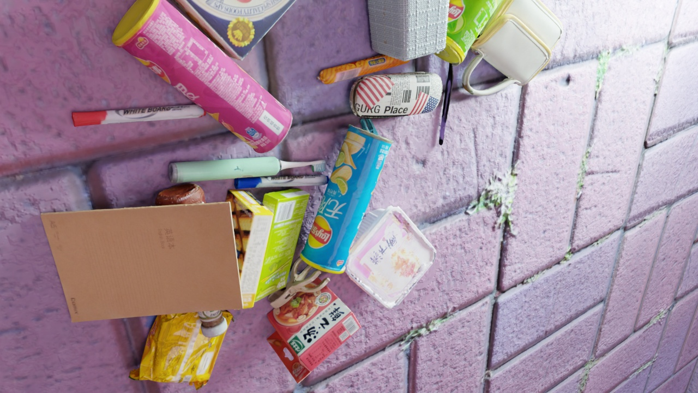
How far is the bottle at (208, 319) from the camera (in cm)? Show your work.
Endpoints: (172, 186), (225, 332)
Real span ~ 20.1 cm
Span in the image = sqrt((225 - 172)**2 + (332 - 186)**2) = 155 px
Focal length ~ 500 px
Depth = focal length * real span / span in the image = 500 * 20.1 / 155 = 64.8 cm
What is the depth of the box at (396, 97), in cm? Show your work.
Endpoints: (350, 98), (442, 91)
Real span ~ 13.9 cm
Span in the image = sqrt((442 - 350)**2 + (98 - 91)**2) = 92 px
Depth = focal length * real span / span in the image = 500 * 13.9 / 92 = 75.5 cm
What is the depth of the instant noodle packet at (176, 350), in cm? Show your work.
Endpoints: (192, 312), (167, 382)
Real span ~ 10.5 cm
Span in the image = sqrt((192 - 167)**2 + (382 - 312)**2) = 74 px
Depth = focal length * real span / span in the image = 500 * 10.5 / 74 = 70.9 cm
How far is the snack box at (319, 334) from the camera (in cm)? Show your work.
Endpoints: (278, 355), (340, 299)
Real span ~ 13.1 cm
Span in the image = sqrt((340 - 278)**2 + (355 - 299)**2) = 84 px
Depth = focal length * real span / span in the image = 500 * 13.1 / 84 = 78.0 cm
